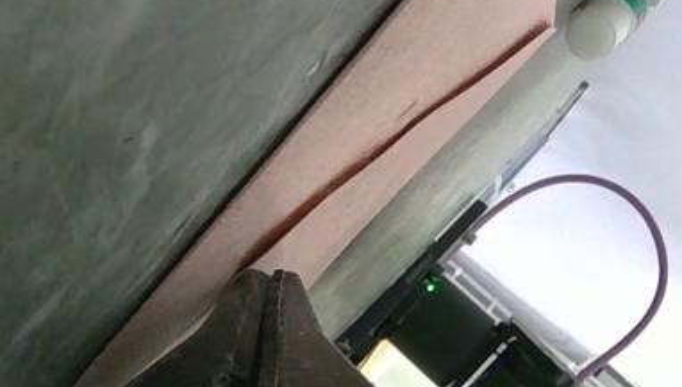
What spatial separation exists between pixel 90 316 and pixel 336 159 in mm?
56

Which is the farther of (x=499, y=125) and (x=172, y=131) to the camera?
(x=499, y=125)

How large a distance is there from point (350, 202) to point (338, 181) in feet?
0.07

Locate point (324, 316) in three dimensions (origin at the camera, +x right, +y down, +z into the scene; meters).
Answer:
(-0.008, 0.053, 0.332)

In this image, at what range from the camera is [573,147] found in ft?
2.49

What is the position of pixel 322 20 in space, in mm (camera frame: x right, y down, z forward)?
(-2, -20, 91)

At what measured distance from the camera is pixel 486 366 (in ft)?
1.72

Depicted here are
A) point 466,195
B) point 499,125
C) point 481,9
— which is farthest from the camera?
point 466,195

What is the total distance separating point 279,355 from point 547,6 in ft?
0.40

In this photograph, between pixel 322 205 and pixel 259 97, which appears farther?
pixel 322 205

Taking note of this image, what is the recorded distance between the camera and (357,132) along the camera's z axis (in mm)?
136

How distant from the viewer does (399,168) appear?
7.43 inches

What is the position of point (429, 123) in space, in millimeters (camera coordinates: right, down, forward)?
(20, -16, 175)

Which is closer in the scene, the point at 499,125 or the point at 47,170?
the point at 47,170

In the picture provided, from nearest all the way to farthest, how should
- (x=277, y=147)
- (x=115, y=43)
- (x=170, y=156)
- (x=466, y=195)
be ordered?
(x=115, y=43), (x=170, y=156), (x=277, y=147), (x=466, y=195)

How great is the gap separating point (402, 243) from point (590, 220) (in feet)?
1.56

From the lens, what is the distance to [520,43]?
0.19m

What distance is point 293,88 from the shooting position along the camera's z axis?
10.0 cm

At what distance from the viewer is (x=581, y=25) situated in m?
0.27

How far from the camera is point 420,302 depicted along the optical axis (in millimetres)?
541

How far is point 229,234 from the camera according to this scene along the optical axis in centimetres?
11.9

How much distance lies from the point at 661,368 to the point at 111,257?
2.769ft
